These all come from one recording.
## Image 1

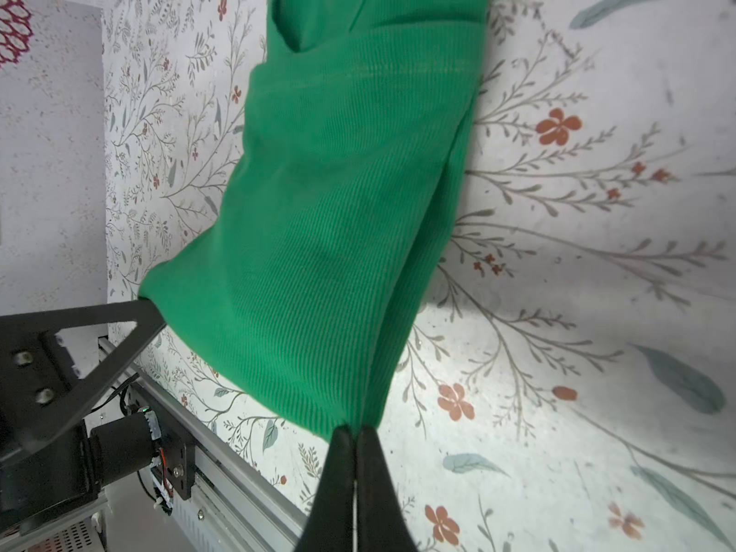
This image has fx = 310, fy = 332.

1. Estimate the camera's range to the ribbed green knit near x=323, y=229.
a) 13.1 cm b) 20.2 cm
a) 13.1 cm
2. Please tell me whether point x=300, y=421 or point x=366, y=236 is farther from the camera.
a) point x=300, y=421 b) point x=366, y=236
b) point x=366, y=236
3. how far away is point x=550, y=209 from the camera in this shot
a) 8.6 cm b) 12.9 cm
b) 12.9 cm
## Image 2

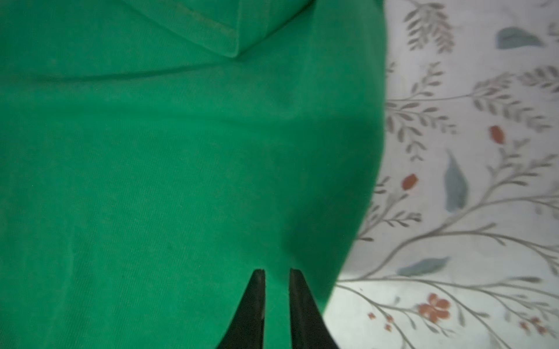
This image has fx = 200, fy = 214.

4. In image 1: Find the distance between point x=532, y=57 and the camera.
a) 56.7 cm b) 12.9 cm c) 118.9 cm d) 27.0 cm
b) 12.9 cm
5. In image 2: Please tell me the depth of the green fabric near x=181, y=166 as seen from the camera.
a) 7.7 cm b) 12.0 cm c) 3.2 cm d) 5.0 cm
b) 12.0 cm
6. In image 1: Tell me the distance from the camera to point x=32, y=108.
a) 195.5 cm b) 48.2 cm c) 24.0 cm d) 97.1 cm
b) 48.2 cm
